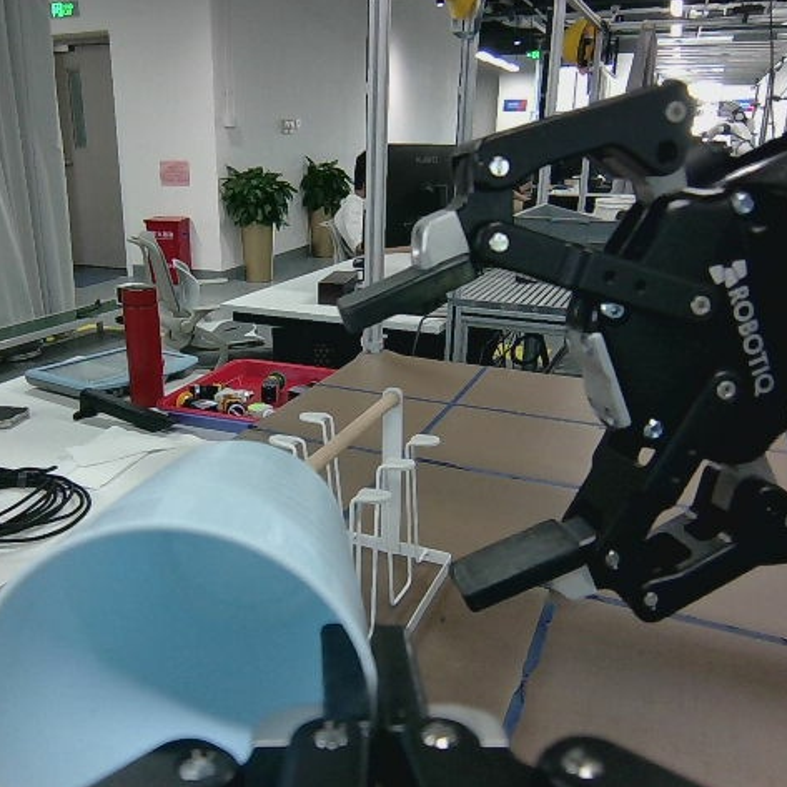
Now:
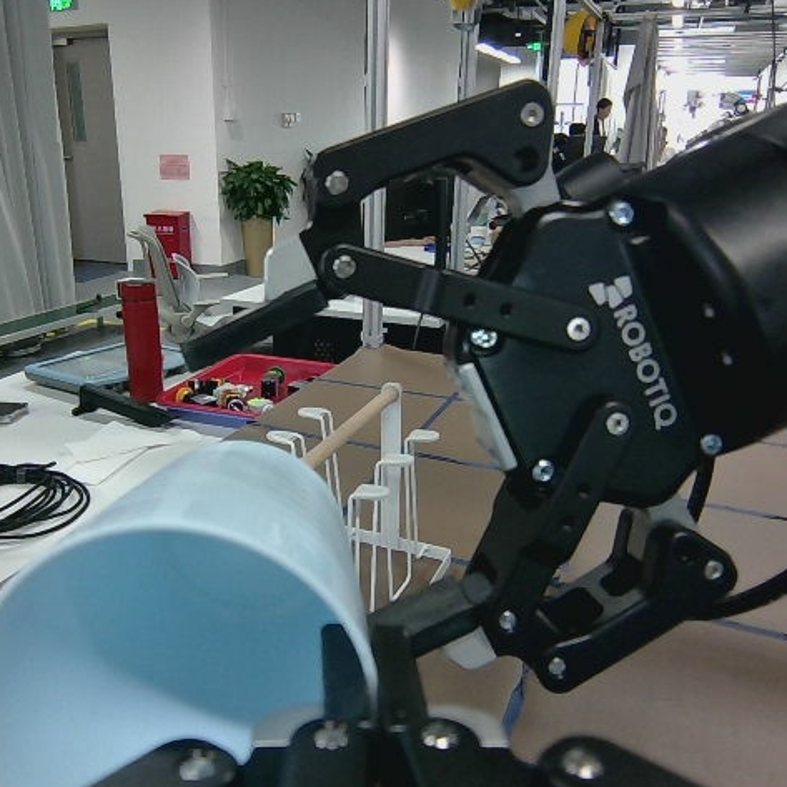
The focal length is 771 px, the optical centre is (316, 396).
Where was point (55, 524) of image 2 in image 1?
[57, 528]
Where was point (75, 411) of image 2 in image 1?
[76, 416]
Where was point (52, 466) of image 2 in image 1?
[53, 470]
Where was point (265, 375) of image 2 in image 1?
[265, 380]
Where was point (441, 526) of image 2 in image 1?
[441, 531]
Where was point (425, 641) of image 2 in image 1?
moved
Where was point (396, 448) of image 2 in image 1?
[397, 452]
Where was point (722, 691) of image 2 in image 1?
[722, 695]
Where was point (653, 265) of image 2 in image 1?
moved
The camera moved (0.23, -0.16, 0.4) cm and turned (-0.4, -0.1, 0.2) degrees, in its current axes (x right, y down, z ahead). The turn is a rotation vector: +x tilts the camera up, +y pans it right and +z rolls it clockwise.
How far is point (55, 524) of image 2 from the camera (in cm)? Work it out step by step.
Same point in image 1: (57, 528)
Lens distortion: small
Corrected for the turn = (57, 528) rotated by (0.4, 0.1, -0.2) degrees = (59, 523)
Shift in x = 59 - 55 = 4 px, too small to triangulate
Estimated depth ≈ 99.1 cm
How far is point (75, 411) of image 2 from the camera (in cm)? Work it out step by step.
Same point in image 1: (76, 416)
Lens distortion: small
Corrected for the turn = (76, 416) rotated by (0.4, 0.1, -0.2) degrees = (78, 411)
Shift in x = 78 - 75 = 3 px, too small to triangulate
Estimated depth ≈ 137.9 cm
